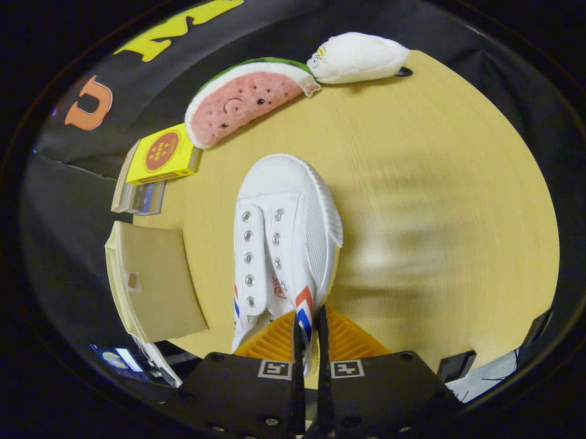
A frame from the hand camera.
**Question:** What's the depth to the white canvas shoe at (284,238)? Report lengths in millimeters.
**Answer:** Approx. 128 mm.

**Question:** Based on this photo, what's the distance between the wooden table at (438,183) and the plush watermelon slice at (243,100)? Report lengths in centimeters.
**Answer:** Approx. 34.7 cm.

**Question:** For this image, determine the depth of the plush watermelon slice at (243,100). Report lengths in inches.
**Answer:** Approx. 11.2 in.

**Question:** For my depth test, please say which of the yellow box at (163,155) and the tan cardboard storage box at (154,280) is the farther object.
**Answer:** The yellow box.

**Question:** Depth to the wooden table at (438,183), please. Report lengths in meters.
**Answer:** Approx. 0.191 m.

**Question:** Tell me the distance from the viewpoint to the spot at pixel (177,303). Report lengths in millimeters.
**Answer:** Approx. 306 mm.

